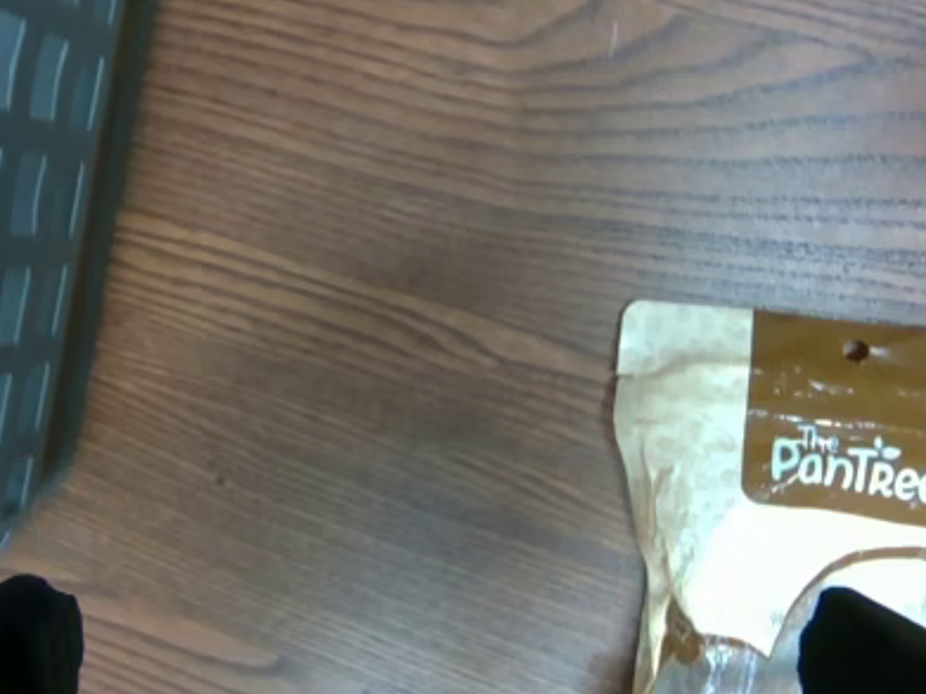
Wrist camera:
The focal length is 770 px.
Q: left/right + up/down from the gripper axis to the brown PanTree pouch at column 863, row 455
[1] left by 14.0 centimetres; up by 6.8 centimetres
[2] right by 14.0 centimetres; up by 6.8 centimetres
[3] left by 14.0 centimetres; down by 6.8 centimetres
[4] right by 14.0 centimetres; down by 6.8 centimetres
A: [4] right by 14.0 centimetres; down by 6.8 centimetres
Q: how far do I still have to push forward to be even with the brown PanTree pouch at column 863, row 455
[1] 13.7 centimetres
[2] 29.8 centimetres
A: [1] 13.7 centimetres
